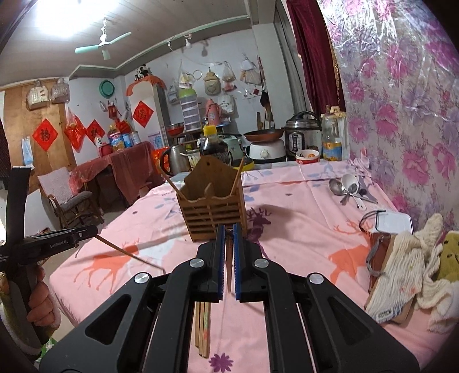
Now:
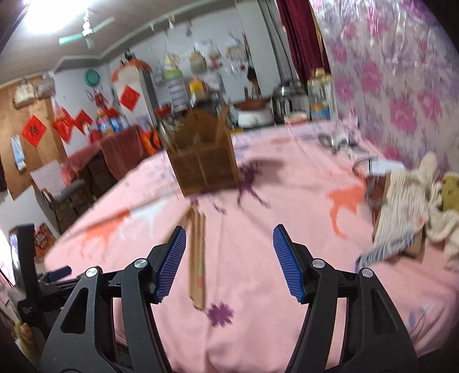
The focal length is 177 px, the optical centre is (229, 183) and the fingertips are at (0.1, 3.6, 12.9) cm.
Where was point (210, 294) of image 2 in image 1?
[214, 346]
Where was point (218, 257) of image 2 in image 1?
[222, 312]
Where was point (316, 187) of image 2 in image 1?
[322, 245]
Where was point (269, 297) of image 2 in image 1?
[263, 352]
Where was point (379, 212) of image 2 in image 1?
[376, 282]
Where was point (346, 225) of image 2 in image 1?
[344, 288]
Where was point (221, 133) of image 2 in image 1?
[234, 190]
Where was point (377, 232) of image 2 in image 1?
[369, 303]
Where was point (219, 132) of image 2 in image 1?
[232, 190]
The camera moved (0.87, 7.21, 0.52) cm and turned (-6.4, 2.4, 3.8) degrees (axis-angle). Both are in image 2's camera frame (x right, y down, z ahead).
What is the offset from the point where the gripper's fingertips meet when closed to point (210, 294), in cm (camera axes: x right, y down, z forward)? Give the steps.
Same point in image 1: (214, 346)
Lens distortion: too large to triangulate
Estimated depth: about 18.8 cm
Right of the camera: about -2.4 cm
Down from the camera: about 13.9 cm
From the fingertips = (right, down, depth) - fingertips = (-2.4, 13.9, 18.8) - (0.1, 3.6, 12.9) = (-2.5, 10.3, 5.9) cm
Between the fingers? no
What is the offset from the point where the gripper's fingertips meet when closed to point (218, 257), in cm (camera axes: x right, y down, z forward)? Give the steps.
Same point in image 1: (222, 312)
Lens distortion: too large to triangulate
Estimated depth: about 24.4 cm
Right of the camera: about -1.7 cm
Down from the camera: about 10.9 cm
From the fingertips = (right, down, depth) - fingertips = (-1.7, 10.9, 24.4) - (0.1, 3.6, 12.9) = (-1.8, 7.3, 11.5) cm
Between the fingers? no
